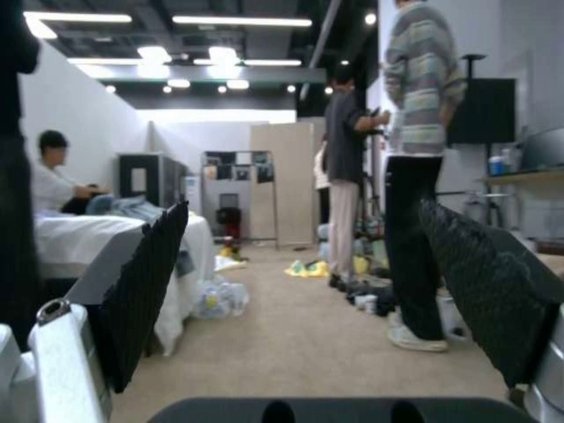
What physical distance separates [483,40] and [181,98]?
646.3 cm

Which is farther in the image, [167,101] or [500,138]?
[167,101]

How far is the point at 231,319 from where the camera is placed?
208.6 cm

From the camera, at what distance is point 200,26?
21.582ft

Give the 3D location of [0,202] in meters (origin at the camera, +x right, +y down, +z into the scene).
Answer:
(-1.114, -0.028, 1.129)

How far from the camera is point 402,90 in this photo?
1.571 metres

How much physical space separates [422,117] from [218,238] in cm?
451.6

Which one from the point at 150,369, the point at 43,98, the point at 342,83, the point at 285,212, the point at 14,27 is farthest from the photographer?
the point at 285,212

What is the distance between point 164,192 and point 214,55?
364.1 centimetres

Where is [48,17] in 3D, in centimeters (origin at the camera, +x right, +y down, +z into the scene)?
(-485.6, -302.9, 592.5)

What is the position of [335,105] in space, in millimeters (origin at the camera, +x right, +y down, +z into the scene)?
(470, -718, 2563)

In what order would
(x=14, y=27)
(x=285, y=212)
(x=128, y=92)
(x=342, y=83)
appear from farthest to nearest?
(x=128, y=92) → (x=285, y=212) → (x=342, y=83) → (x=14, y=27)

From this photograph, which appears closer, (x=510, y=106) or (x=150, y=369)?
(x=150, y=369)

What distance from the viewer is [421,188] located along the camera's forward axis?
1.502m

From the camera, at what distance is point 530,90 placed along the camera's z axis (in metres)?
4.075

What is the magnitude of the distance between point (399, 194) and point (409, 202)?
0.196 feet

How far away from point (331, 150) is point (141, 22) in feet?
19.132

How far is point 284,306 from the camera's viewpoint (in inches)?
92.47

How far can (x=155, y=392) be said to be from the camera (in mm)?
1271

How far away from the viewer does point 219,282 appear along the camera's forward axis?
227.9cm

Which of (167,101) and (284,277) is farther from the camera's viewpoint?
(167,101)

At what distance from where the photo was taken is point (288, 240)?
5.854 metres

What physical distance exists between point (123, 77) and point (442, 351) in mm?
7869
